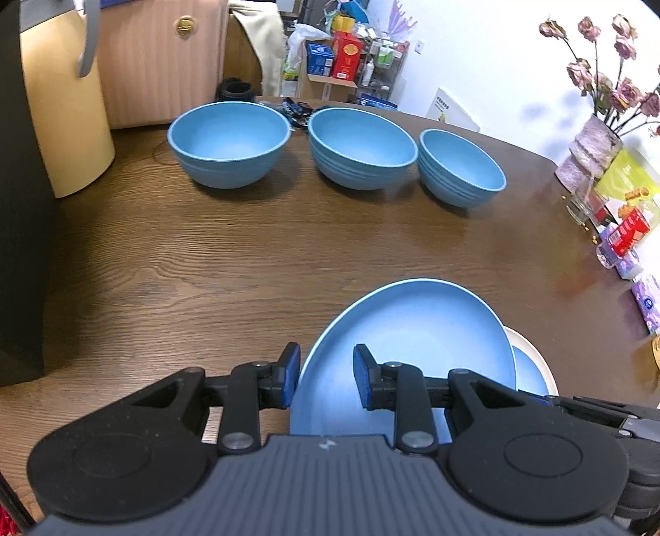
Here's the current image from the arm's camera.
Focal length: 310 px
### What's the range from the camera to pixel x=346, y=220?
approximately 385 mm

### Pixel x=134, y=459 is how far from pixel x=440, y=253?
approximately 398 mm

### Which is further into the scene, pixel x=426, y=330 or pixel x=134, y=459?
pixel x=426, y=330

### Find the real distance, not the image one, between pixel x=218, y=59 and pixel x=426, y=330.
approximately 481 mm

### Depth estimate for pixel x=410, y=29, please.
approximately 1526 mm

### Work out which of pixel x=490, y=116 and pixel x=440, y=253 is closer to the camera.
pixel x=440, y=253

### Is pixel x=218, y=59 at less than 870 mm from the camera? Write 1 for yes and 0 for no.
1

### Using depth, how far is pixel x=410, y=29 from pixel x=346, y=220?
approximately 2014 mm

